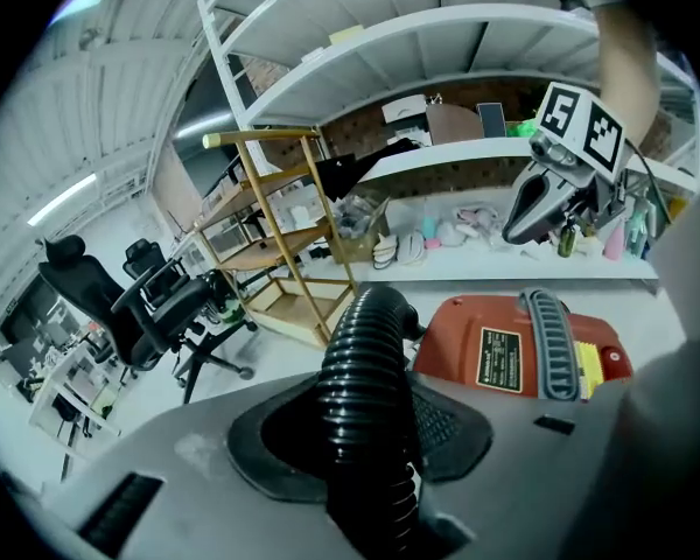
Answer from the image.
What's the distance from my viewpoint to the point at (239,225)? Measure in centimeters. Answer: 94.8 cm.
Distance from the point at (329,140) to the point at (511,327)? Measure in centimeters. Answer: 142.5 cm.
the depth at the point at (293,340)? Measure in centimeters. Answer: 86.0 cm.
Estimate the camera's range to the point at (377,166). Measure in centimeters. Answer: 51.0 cm.
